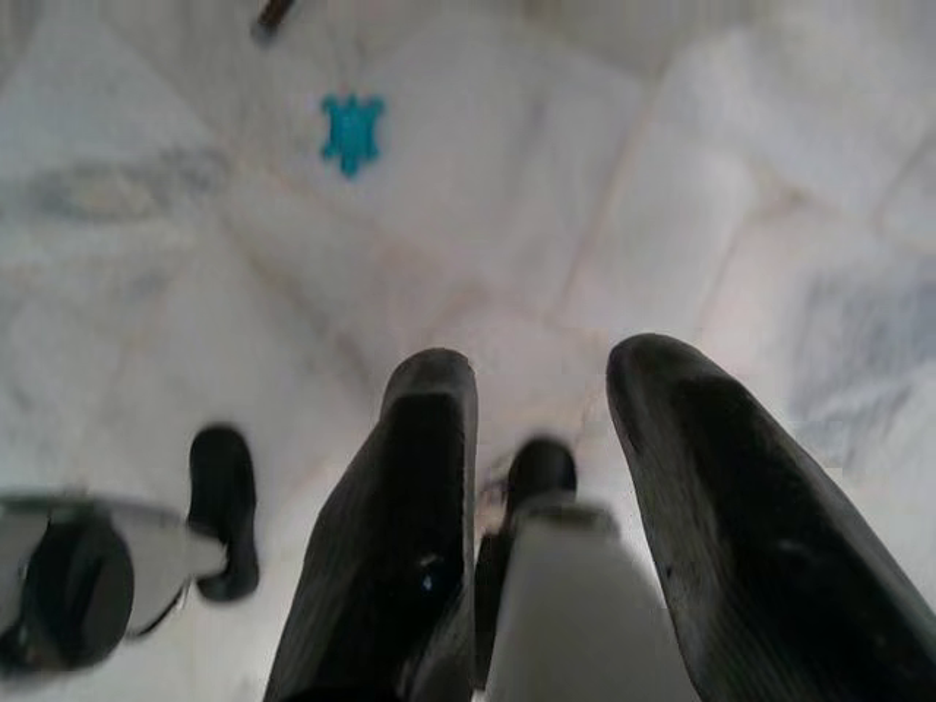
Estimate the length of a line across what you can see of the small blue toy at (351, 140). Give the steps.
Physical size ≈ 9.3 cm
Edge pixels: (351, 177), (353, 95)
Apparent size = √((353 - 351)² + (177 - 95)²) = 82 px
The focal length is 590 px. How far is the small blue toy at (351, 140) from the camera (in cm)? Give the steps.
Depth = focal length · physical size / apparent size = 590 · 9.3 / 82 = 66.9 cm
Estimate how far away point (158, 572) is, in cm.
44.0
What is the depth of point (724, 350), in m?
0.630
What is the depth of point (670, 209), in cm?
63.8
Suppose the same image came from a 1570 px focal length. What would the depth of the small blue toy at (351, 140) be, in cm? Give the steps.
Depth = focal length · physical size / apparent size = 1570 · 9.3 / 82 = 178.1 cm
